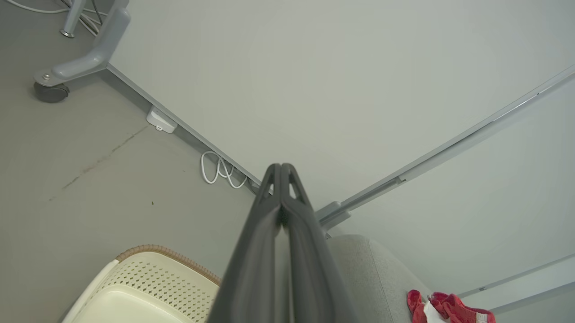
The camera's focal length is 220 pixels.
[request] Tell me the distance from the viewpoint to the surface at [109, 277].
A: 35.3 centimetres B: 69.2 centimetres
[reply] A: 35.3 centimetres
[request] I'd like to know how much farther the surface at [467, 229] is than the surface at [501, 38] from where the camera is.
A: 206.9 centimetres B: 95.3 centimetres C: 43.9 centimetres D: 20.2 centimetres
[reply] C: 43.9 centimetres
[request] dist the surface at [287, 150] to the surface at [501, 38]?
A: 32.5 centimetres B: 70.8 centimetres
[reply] B: 70.8 centimetres
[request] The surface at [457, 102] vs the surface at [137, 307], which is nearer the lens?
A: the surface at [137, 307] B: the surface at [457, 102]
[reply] A: the surface at [137, 307]
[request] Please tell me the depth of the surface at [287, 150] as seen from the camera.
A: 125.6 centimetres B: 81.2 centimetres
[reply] B: 81.2 centimetres
